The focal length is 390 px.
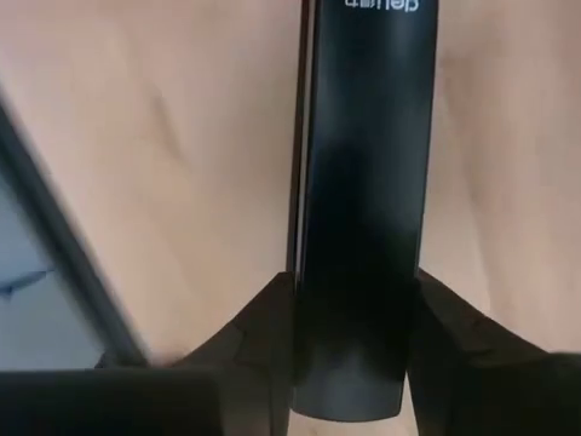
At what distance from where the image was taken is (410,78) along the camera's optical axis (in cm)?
8.1

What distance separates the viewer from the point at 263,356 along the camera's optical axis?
6.1 centimetres

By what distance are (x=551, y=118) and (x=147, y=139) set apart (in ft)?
0.459

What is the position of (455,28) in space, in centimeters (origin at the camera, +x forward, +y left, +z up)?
(12.0, -5.1, 5.9)

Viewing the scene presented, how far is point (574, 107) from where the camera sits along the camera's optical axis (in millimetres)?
123

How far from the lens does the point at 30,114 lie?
0.149 meters

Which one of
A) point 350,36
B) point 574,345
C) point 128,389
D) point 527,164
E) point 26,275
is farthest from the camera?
point 26,275

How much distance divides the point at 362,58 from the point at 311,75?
1.1cm

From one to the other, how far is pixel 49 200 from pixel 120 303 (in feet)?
0.170

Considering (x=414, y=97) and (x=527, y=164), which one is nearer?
(x=414, y=97)

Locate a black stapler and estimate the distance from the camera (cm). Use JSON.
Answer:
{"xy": [362, 182], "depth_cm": 8.3}

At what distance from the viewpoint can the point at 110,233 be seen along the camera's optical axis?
16.2 cm

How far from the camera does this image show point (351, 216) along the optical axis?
0.274 feet

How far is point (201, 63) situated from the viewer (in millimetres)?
134

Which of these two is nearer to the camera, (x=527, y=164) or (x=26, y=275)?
(x=527, y=164)

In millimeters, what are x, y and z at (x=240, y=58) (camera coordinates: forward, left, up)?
(132, 17, 53)

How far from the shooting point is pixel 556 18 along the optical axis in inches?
4.54

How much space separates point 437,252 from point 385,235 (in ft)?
0.237
